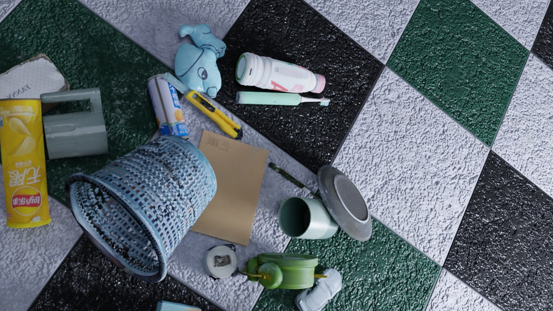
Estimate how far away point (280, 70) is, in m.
1.01
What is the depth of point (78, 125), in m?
0.83
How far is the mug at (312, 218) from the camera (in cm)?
98.4
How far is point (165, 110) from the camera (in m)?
0.93
